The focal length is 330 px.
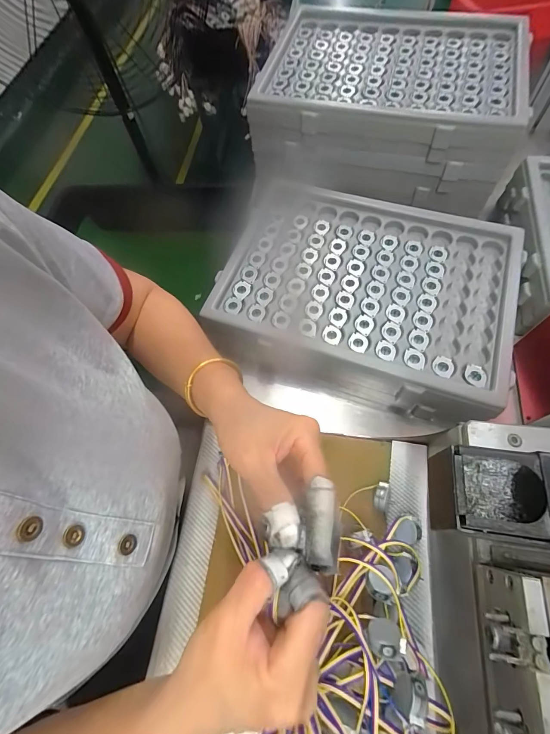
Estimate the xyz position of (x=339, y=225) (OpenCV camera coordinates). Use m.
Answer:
(0.101, -0.222, 0.510)

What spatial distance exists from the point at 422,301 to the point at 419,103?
30.4cm

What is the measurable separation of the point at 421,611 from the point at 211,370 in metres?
0.308

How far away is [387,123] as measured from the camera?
18.23 inches

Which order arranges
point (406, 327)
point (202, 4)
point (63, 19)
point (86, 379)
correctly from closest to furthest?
point (86, 379) < point (406, 327) < point (63, 19) < point (202, 4)

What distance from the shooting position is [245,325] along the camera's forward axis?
44.6 cm

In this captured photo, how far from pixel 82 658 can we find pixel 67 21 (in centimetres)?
122.2

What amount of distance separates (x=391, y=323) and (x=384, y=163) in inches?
11.13

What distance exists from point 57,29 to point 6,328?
41.97 inches

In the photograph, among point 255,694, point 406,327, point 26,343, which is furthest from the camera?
point 406,327

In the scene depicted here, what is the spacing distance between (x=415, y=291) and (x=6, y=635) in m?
0.494

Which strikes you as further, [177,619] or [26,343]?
[177,619]

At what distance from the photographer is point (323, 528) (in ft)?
0.653

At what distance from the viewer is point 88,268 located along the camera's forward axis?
0.270 m

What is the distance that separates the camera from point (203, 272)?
1.041 metres

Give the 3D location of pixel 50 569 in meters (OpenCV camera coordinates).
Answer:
(-0.122, 0.110, 0.190)

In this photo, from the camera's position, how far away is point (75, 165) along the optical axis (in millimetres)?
1133

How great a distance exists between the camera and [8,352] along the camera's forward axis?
0.625 ft

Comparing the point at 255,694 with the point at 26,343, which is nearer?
the point at 255,694

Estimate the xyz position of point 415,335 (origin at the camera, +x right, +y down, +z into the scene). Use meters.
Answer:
(0.183, -0.043, 0.427)

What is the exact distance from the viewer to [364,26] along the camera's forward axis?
587mm

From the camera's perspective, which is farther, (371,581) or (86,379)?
(371,581)

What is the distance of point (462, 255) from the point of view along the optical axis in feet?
1.587
